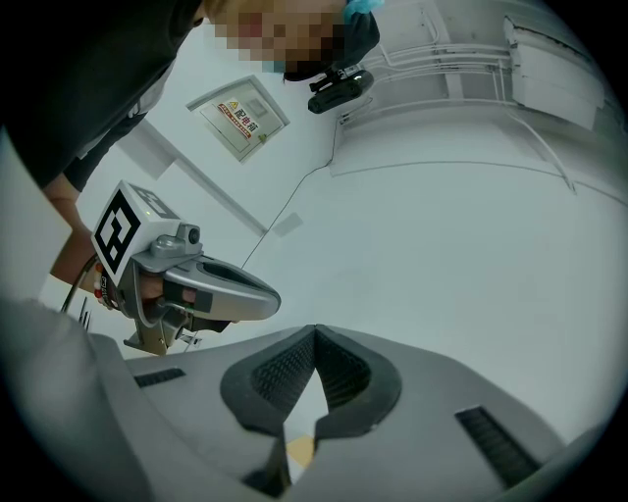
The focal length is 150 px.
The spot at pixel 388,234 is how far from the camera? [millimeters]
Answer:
607 mm
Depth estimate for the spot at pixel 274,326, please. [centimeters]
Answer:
65 cm
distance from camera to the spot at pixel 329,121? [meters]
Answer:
1.25 m
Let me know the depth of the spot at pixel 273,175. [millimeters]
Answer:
893 mm
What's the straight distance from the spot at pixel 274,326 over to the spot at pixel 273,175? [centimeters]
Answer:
90 cm
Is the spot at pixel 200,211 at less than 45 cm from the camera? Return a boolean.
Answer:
False
